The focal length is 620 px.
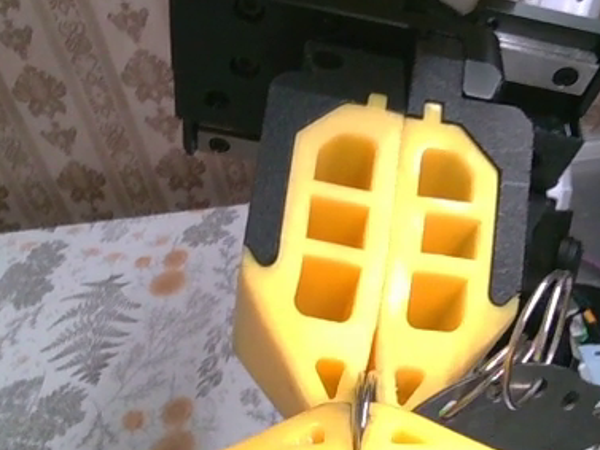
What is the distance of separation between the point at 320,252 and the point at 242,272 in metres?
0.014

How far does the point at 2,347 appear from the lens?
663mm

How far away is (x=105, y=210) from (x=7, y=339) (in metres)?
0.265

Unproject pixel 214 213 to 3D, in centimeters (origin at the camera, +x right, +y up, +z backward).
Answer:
(-10.6, 1.4, -78.6)

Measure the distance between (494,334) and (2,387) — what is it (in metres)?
0.617

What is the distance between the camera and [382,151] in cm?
11.4

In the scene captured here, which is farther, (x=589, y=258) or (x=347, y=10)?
(x=589, y=258)

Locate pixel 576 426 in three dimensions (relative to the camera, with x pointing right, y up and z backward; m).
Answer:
(0.058, -0.042, -0.127)

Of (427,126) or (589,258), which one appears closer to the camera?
(427,126)

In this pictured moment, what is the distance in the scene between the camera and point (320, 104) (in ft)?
0.383

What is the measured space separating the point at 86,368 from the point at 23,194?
368 mm

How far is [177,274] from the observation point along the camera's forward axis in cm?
70.6

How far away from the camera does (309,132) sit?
4.50 inches

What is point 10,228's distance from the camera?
92.5 cm

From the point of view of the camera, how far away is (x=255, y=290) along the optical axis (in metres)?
0.105

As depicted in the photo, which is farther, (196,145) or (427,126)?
(196,145)

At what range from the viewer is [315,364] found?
4.05 inches

